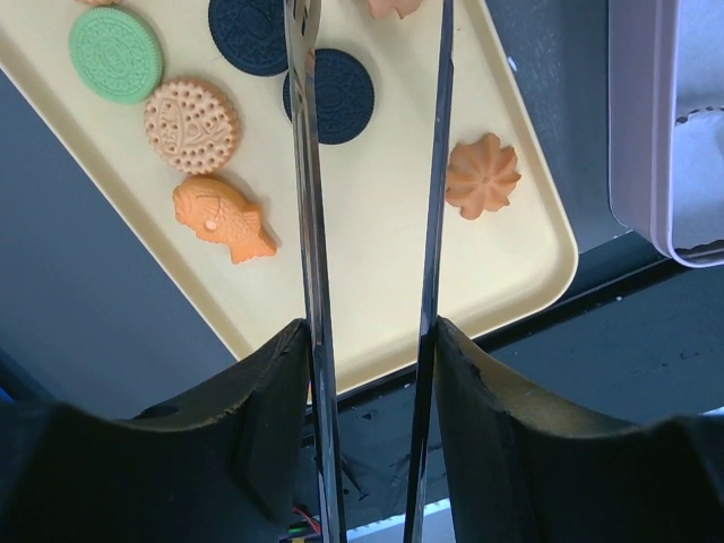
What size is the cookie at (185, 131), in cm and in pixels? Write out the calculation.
Physical span ≈ 4.9 cm
Edge pixels: (160, 157), (224, 93)
Apparent span = √((224 − 160)² + (157 − 93)²) = 91 px
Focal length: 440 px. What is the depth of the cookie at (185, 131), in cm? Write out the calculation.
Depth = focal length × physical span ÷ apparent span = 440 × 4.9 ÷ 91 = 23.7 cm
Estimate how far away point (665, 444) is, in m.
0.035
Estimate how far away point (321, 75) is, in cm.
21.4
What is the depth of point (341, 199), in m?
0.254
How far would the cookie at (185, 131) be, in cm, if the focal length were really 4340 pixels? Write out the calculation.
Depth = focal length × physical span ÷ apparent span = 4340 × 4.9 ÷ 91 = 233.7 cm
